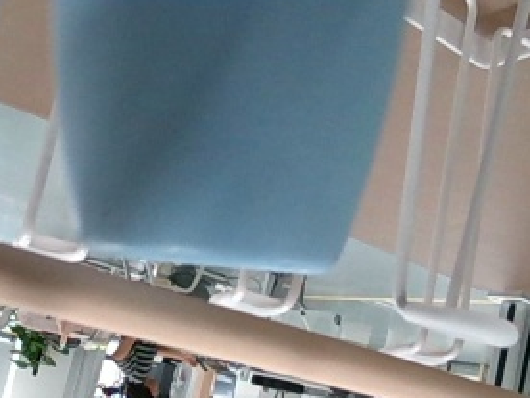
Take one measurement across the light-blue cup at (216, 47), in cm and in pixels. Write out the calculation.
Actual size ~ 7.9 cm
Edge pixels: (56, 47), (398, 47)
Size in pixels = 398 - 56 = 342 px
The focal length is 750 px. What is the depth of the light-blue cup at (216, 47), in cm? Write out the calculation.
Distance = focal length * actual size / size in pixels = 750 * 7.9 / 342 = 17.3 cm
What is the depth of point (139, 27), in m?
0.17
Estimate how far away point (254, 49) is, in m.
0.17
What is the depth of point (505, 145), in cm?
47.1
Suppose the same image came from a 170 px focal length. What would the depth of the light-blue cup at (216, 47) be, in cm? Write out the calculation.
Distance = focal length * actual size / size in pixels = 170 * 7.9 / 342 = 3.9 cm
